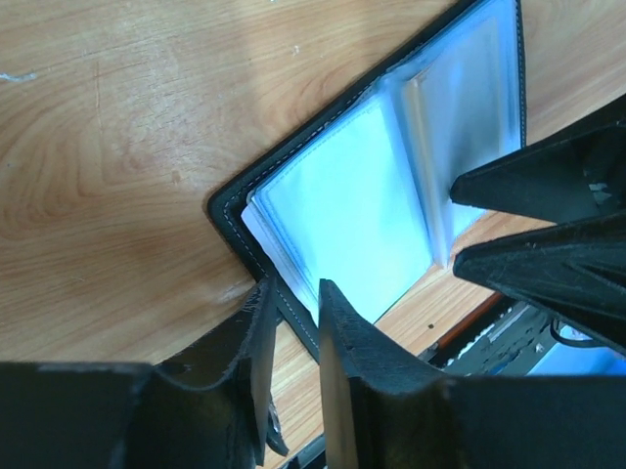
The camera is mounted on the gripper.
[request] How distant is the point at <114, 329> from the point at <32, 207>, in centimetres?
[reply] Roughly 4.5 centimetres
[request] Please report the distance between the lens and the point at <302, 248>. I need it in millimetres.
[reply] Roughly 154 millimetres
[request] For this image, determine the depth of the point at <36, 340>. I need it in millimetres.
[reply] Roughly 112 millimetres
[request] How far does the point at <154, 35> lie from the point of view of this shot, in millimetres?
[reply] Roughly 103 millimetres
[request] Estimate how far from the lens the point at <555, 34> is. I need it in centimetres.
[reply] Roughly 21.6 centimetres
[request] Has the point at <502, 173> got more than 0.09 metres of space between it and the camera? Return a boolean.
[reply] True
